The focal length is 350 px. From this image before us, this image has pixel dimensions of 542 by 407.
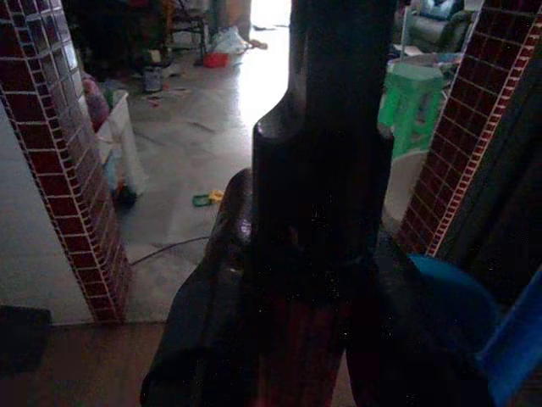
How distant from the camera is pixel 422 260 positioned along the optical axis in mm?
809

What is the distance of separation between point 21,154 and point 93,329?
48.5 cm

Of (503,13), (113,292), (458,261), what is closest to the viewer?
(503,13)

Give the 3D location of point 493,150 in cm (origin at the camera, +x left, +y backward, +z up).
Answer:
(-49.3, -77.4, 11.8)

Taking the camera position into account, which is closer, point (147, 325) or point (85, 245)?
point (85, 245)

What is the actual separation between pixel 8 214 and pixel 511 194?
1.094 m

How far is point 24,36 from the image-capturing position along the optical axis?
19.79 inches

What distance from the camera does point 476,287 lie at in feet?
2.435

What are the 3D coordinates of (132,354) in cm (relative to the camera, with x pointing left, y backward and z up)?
(34.1, -82.5, -36.3)

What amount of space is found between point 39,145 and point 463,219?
3.103ft

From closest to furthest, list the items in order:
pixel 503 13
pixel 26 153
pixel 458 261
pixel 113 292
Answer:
pixel 26 153 → pixel 503 13 → pixel 113 292 → pixel 458 261

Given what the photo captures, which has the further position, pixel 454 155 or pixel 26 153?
pixel 454 155

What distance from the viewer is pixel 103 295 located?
0.812 m

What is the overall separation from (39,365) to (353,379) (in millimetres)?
968

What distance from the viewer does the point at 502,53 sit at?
2.306ft

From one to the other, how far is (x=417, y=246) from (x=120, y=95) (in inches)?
40.47

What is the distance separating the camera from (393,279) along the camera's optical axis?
0.063m

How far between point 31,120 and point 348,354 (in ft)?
2.174

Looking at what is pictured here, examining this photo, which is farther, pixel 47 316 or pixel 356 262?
pixel 47 316

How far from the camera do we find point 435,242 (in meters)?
0.927

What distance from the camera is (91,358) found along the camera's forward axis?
0.811m

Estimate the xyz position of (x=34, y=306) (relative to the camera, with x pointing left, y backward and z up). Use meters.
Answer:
(0.570, -0.816, -0.246)

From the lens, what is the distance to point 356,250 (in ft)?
0.210
